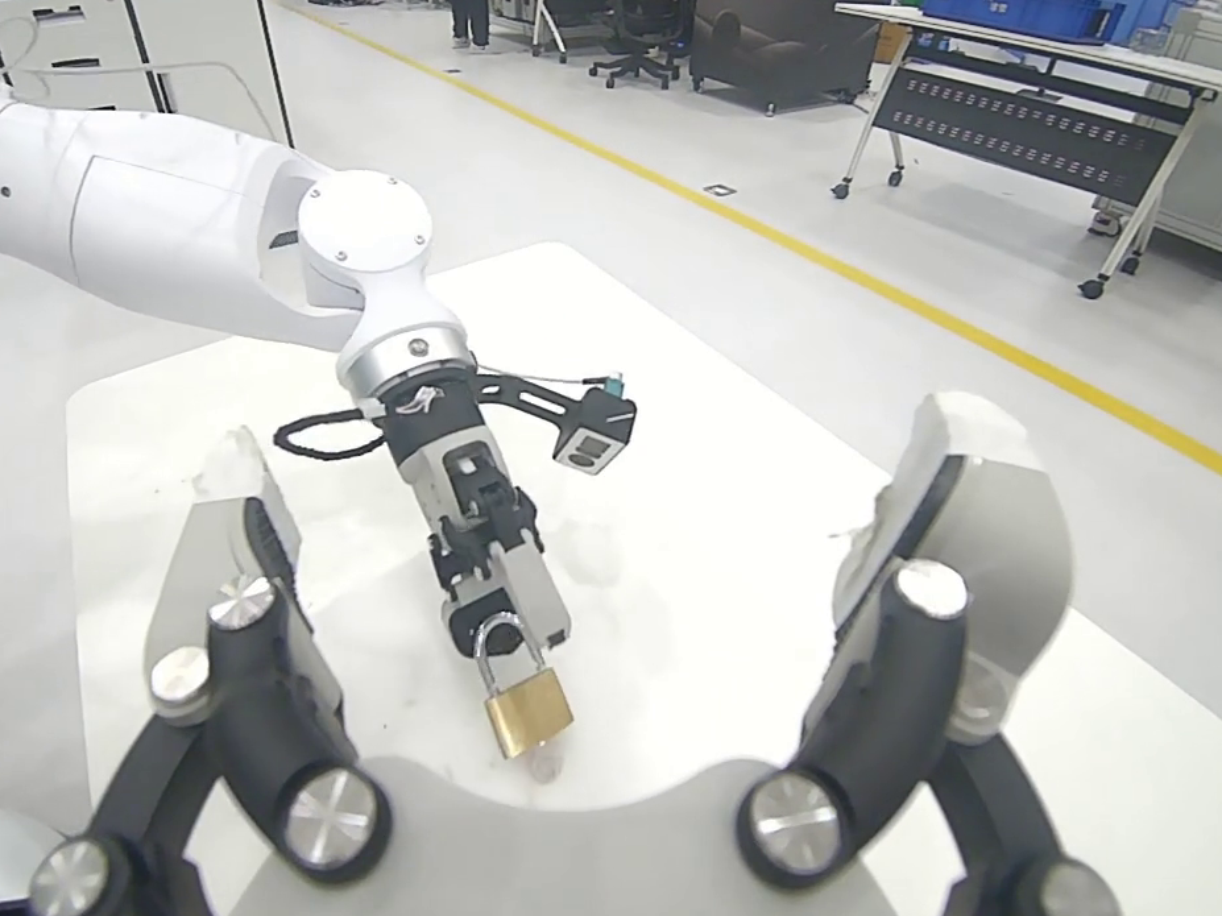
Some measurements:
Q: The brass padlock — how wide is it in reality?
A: 35 mm
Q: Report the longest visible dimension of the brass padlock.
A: 70 mm
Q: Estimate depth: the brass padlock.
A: 322 mm
